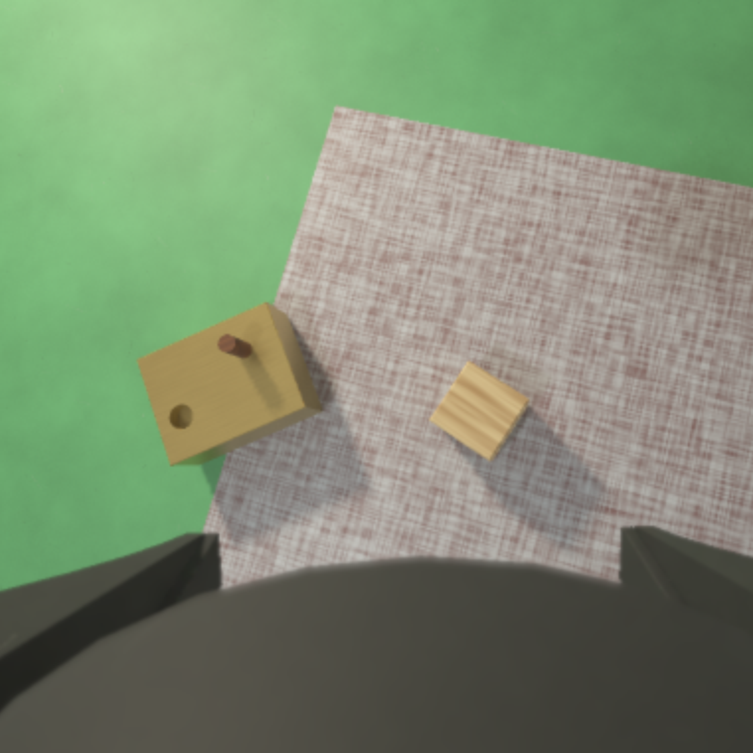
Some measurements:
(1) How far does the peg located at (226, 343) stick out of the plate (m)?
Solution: About 0.021 meters.
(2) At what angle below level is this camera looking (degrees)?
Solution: About 77 degrees.
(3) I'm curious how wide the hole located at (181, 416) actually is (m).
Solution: About 0.013 meters.
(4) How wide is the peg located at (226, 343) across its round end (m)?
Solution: About 0.009 meters.
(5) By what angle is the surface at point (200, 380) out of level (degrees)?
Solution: About 0 degrees.
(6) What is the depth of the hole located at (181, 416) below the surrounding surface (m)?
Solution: About 0.008 meters.
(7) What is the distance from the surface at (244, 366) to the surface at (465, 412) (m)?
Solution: About 0.114 meters.
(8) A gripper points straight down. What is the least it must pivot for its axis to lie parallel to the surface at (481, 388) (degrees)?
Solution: About 90 degrees.
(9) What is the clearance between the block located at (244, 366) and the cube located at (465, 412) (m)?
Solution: About 0.062 meters.
